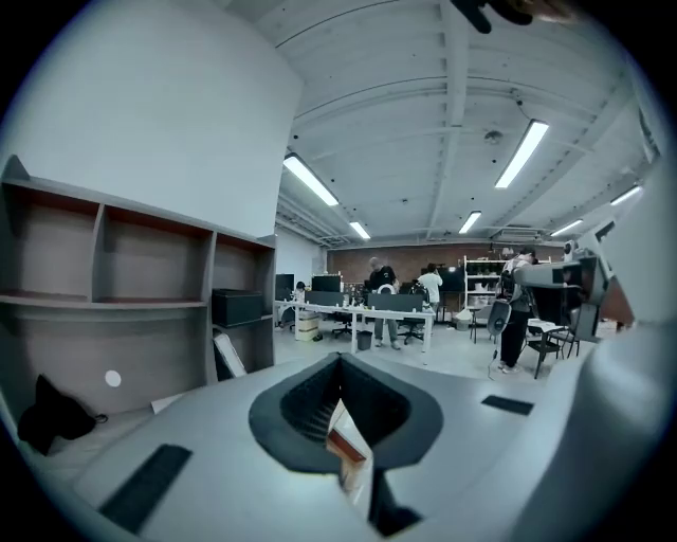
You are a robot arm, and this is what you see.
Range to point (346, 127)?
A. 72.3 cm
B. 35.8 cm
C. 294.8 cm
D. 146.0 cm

D

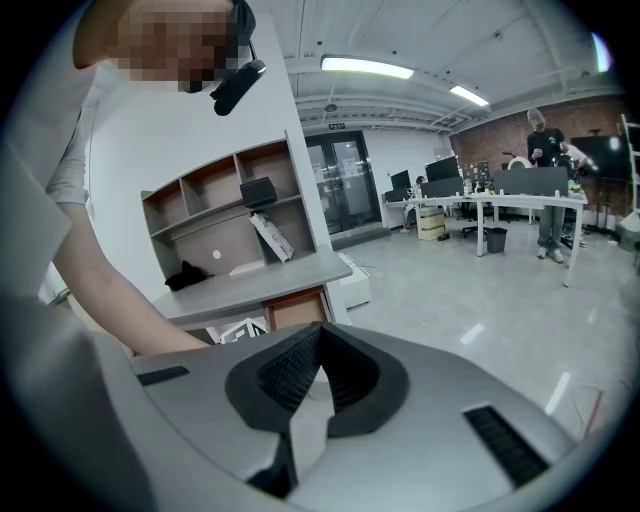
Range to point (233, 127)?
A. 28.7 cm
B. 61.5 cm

B

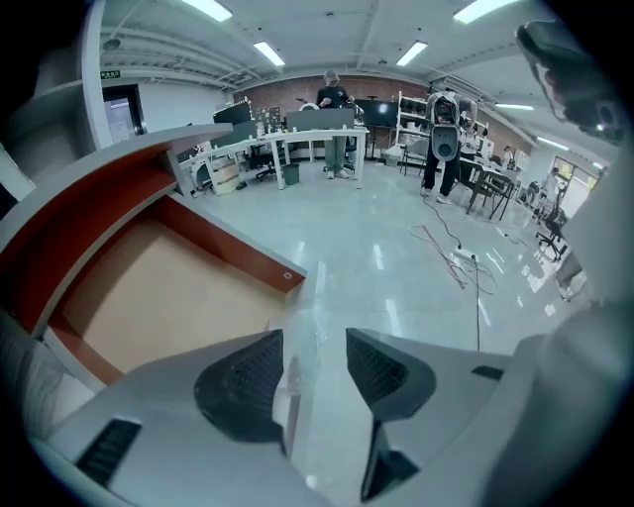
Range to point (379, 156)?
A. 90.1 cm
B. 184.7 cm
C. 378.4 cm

C

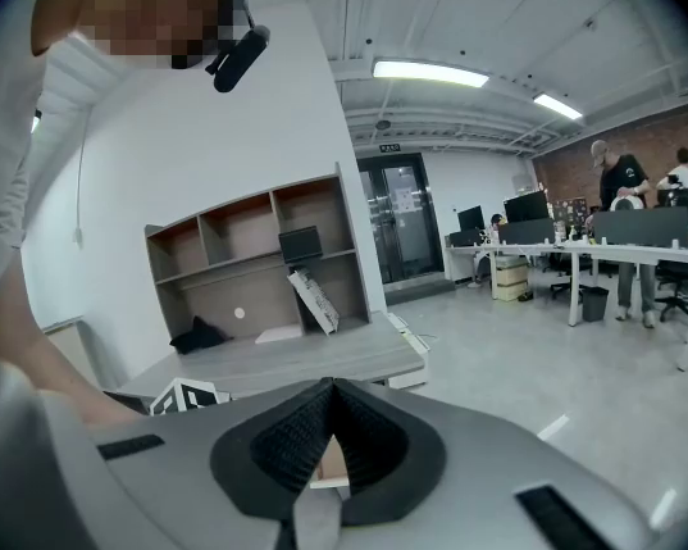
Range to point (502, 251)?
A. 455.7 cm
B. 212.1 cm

B

